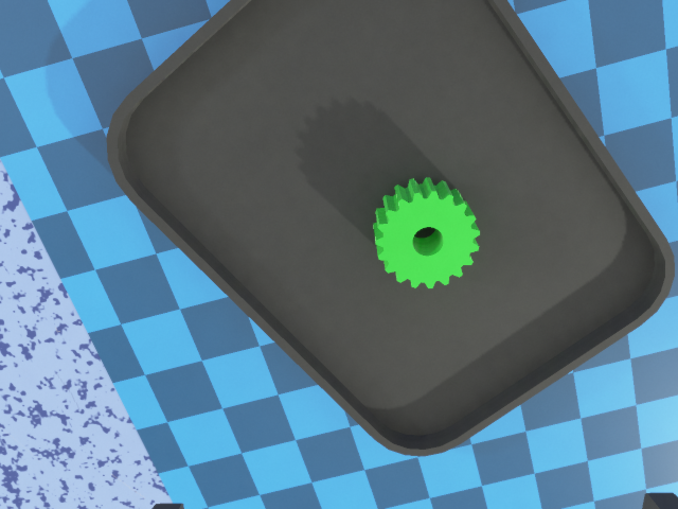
**How much distance separates the camera from point <31, 164> (m)? Reply in plain English.**
I'd say 0.234 meters.

**How far into the scene is the tray located at <314, 167>, counting from the camera (m)? Reply in plain English.**
Somewhere near 0.231 meters.

**Now find how far the gear located at <433, 248> is from point <656, 123>. [m] Reply in plain English.**
0.092 meters or so.

**Give the depth of the gear located at <433, 248> relative to the camera. [m] Reply in plain English.**
0.230 meters.

**Depth estimate for point <2, 146>, please. [m] Reply in plain English.**
Approximately 0.232 meters.

**Distance between point <410, 55> and point <31, 164> please
[m] Reply in plain English.**
Roughly 0.138 meters.

**Based on this photo, what's the distance between point <171, 221> and the tray located at <314, 167> (m)? Reply in plain English.**
Roughly 0.054 meters in a straight line.

**What's the distance from my viewpoint to point <171, 221> (m)? Reply in plain English.**
It's roughly 0.234 meters from the lens.

